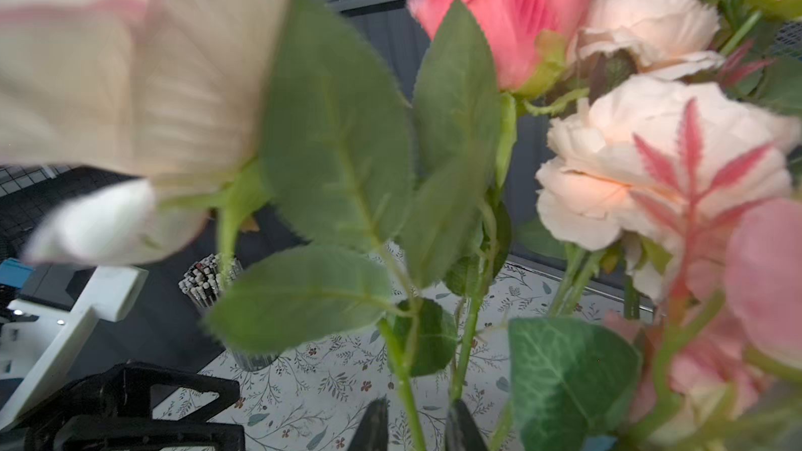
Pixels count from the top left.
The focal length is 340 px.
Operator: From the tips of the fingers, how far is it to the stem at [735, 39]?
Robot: I'd put it at 17.9 cm.
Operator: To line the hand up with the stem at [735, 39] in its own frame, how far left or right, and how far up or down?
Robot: Move 12.5 cm right and 9.0 cm up.
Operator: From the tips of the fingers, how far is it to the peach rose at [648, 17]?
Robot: I'd put it at 15.4 cm.
